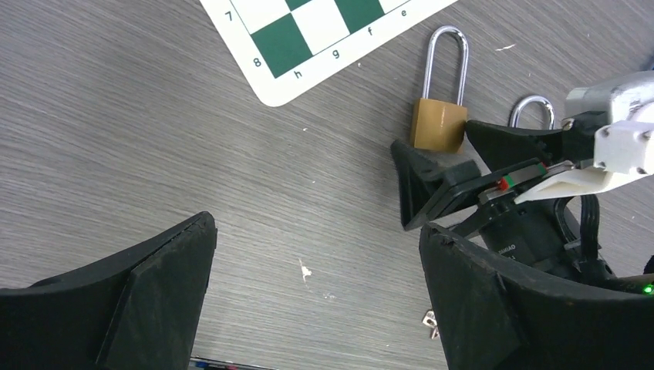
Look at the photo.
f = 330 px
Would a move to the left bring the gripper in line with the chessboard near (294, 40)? yes
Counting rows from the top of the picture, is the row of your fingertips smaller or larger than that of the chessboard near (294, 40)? larger
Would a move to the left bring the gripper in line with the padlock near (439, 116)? no
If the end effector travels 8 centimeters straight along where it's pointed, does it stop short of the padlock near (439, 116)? yes
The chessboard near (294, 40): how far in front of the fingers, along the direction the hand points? 0.176 meters
